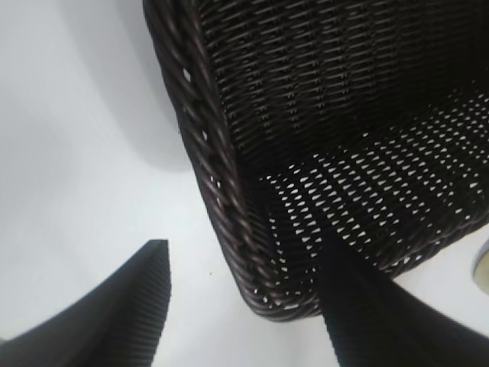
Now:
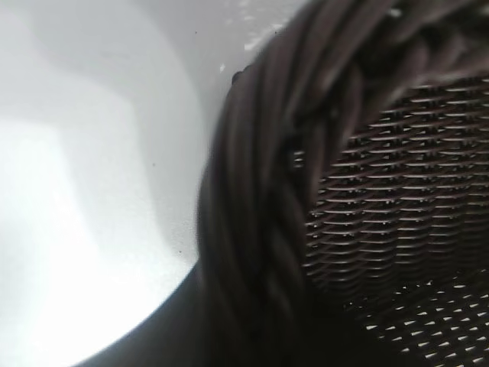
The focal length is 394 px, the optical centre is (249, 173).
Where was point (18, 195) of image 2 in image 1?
[56, 100]
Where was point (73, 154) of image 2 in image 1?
[90, 64]
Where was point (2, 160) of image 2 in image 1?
[42, 74]
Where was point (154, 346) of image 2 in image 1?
on the gripper
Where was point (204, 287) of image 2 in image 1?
on the gripper
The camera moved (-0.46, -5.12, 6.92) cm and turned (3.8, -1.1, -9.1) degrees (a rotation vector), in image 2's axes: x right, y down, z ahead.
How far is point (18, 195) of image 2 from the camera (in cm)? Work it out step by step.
In image 1: (56, 100)
Lens distortion: small
With the camera's turn undone = (56, 100) rotated by (-3.8, 1.1, 9.1) degrees = (79, 99)
Disparity in y = 99 - 195 = -96 px
Pixels from centre = 99 - 173 = -74 px
Depth = (focal length * move down - pixels from centre * move ahead) / disparity = (394 * (-5.12) - (-74) * 6.92) / (-96) = (-2017.28 - (-512.08)) / (-96) = -1505.2 / (-96) = 15.7 cm
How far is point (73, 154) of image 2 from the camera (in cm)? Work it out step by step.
In image 1: (90, 64)
Lens distortion: small
With the camera's turn undone = (90, 64) rotated by (-3.8, 1.1, 9.1) degrees = (118, 70)
Disparity in y = 70 - 154 = -84 px
Pixels from centre = 70 - 173 = -103 px
Depth = (focal length * move down - pixels from centre * move ahead) / disparity = (394 * (-5.12) - (-103) * 6.92) / (-84) = (-2017.28 - (-712.76)) / (-84) = -1304.52 / (-84) = 15.5 cm
